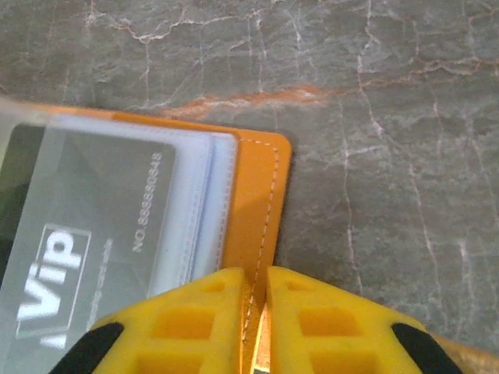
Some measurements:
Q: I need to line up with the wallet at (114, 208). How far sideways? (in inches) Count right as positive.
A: -1.6
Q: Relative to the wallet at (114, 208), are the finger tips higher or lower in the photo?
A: Lower.
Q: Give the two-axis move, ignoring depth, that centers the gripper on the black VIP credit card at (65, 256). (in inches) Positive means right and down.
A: [-2.1, -0.1]
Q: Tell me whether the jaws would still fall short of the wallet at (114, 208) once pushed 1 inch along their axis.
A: No.
